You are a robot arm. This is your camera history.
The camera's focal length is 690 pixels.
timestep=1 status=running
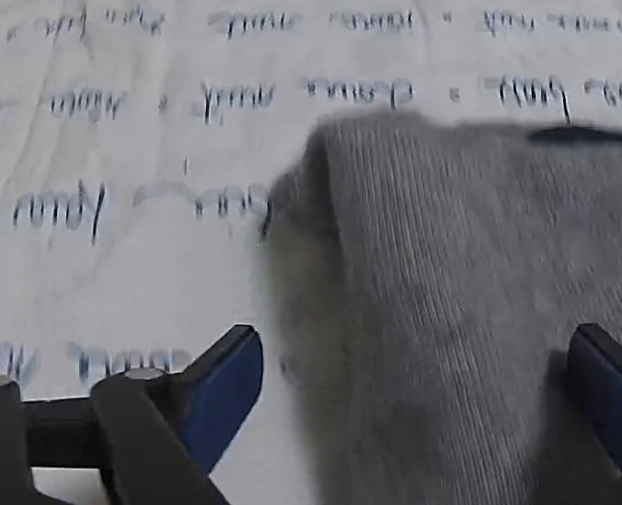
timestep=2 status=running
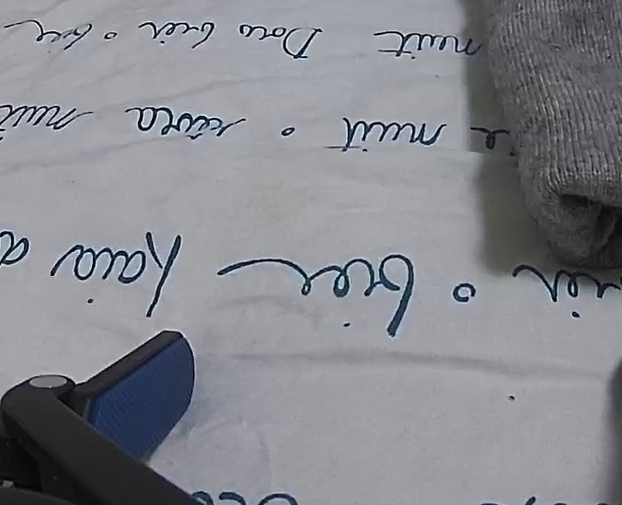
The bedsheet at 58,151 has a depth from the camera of nine inches.
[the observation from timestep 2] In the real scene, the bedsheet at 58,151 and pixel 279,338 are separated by four inches, point to point.
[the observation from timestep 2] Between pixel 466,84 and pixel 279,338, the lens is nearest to pixel 279,338.
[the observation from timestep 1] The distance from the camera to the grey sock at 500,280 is six inches.
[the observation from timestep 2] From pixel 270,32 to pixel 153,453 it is seven inches.
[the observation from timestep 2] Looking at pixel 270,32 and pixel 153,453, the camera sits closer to pixel 153,453.
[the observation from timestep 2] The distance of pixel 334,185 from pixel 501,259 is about two inches.
